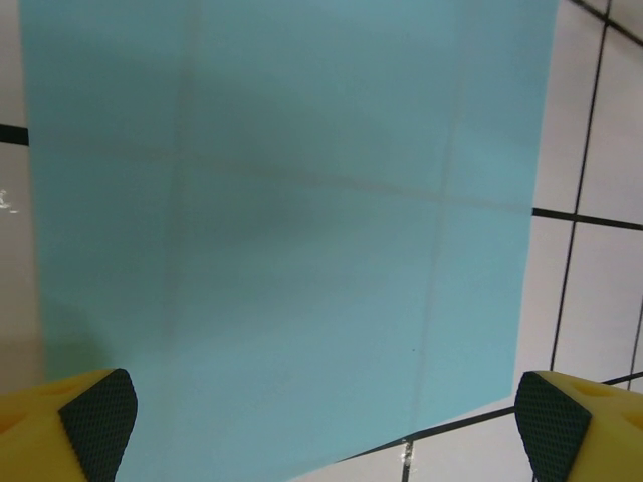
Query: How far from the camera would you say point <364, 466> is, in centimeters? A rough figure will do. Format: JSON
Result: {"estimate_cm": 15}
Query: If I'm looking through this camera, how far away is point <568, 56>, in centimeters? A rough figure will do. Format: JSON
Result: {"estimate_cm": 19}
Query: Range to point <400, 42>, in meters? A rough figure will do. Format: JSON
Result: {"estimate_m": 0.14}
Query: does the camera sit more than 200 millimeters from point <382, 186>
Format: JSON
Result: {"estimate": false}
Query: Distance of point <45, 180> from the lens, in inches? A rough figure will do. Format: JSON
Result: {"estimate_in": 4}
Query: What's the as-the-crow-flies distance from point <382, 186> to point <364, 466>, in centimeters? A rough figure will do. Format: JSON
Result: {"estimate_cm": 11}
